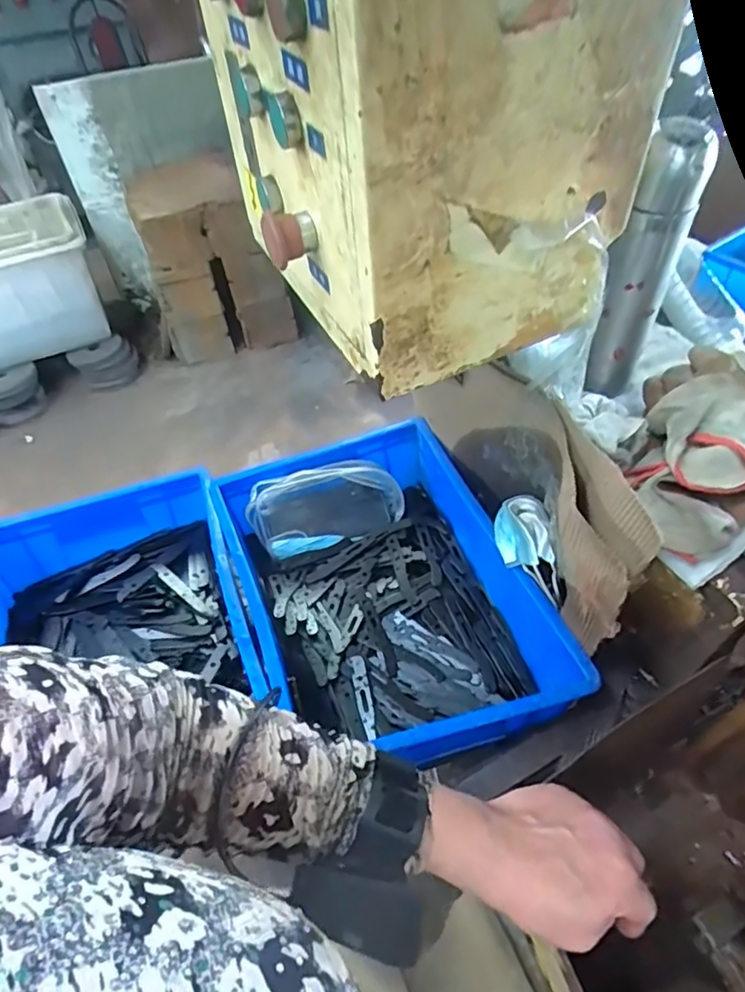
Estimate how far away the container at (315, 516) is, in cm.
77.2
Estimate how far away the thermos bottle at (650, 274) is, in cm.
51.8
